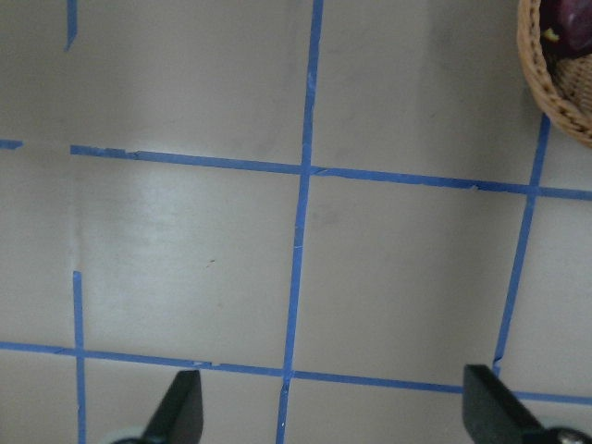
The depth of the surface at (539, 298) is 469mm.
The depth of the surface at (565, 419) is 500mm.
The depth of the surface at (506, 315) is 475mm.
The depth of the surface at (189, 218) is 463mm.
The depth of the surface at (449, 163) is 440mm.
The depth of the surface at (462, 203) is 449mm.
